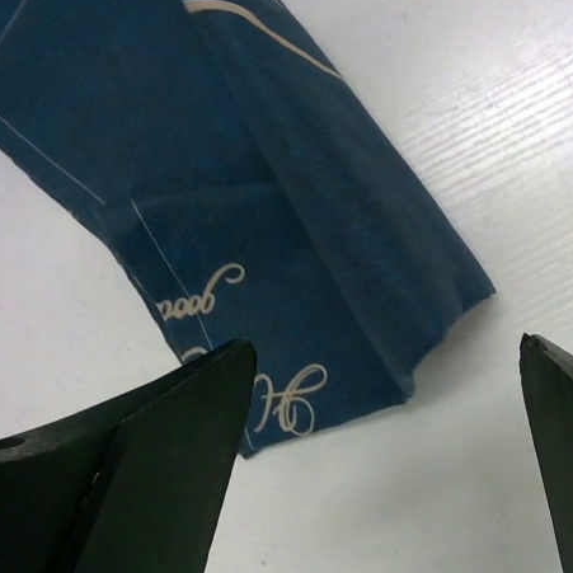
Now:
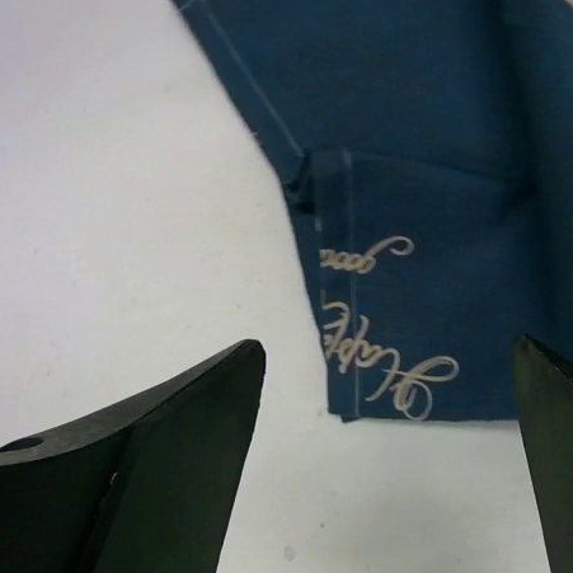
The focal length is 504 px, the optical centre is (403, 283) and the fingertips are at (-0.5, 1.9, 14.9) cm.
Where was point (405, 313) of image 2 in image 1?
[261, 336]
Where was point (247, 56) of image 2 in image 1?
[35, 137]
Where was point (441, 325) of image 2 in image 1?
[298, 337]
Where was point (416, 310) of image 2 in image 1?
[269, 330]
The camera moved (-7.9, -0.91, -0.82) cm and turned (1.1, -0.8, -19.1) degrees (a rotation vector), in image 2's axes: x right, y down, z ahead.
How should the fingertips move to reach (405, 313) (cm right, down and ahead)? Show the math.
Match in image 1: (261, 336)
Lens distortion: small
With the camera's turn undone = (261, 336) rotated by (-1.1, 0.8, 19.1) degrees = (257, 297)
Disparity in x = 257 - 405 = -148 px
Pixels from centre = 257 - 403 = -146 px
Depth = (focal length × move right - pixels from centre × move ahead) / disparity = (504 × (-7.9) - (-146) × (-0.82)) / (-148) = (-3981.6 - 119.72) / (-148) = -4101.32 / (-148) = 27.7 cm
Right of the camera = (x - centre x) × depth / focal length = (405 - 403) × 27.7 / 504 = 0.1 cm
Down from the camera = (y - centre y) × depth / focal length = (313 - 283) × 27.7 / 504 = 1.6 cm
Offset = (right, down, depth) - fingertips = (0.1, 1.6, 27.7) - (-0.5, 1.9, 14.9) = (0.6, -0.3, 12.8) cm
Would closing now pinch that exact spot? no
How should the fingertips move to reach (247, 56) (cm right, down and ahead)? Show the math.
Match in image 1: (35, 137)
Lens distortion: small
With the camera's turn undone = (35, 137) rotated by (-1.1, 0.8, 19.1) degrees = (113, 39)
Disparity in x = 113 - 247 = -134 px
Pixels from centre = 113 - 403 = -290 px
Depth = (focal length × move right - pixels from centre × move ahead) / disparity = (504 × (-7.9) - (-290) × (-0.82)) / (-134) = (-3981.6 - 237.8) / (-134) = -4219.4 / (-134) = 31.5 cm
Right of the camera ≈ -9.9 cm
Down from the camera ≈ -14.3 cm
Offset = (right, down, depth) - fingertips = (-9.9, -14.3, 31.5) - (-0.5, 1.9, 14.9) = (-9.4, -16.2, 16.6) cm
Would closing now pinch that exact spot? no
